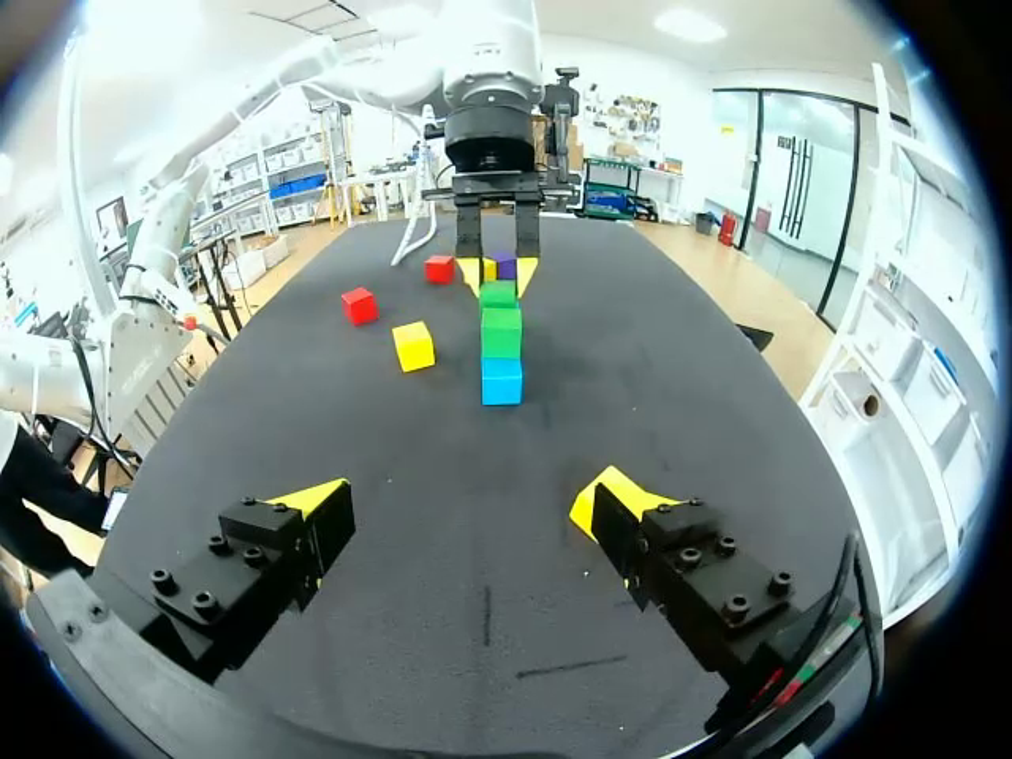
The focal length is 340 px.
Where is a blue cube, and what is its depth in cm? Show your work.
Location: (500, 372)
Edges: (501, 359), (503, 403)
Apparent span = sqrt((503 - 501)**2 + (403 - 359)**2) = 44 px
Physical span ~ 3.4 cm
Distance from the camera = focal length * physical span / apparent span = 340 * 3.4 / 44 = 26.3 cm
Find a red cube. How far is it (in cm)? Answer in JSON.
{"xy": [359, 304], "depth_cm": 35.1}
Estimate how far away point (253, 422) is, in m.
0.243
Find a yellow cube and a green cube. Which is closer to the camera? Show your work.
Yellow cube: at (413, 340), depth ~ 28.2 cm
Green cube: at (500, 323), depth ~ 24.7 cm
Compare the depths: 24.7 < 28.2
Answer: green cube
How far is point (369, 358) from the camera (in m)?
0.314
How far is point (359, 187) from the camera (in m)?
3.442
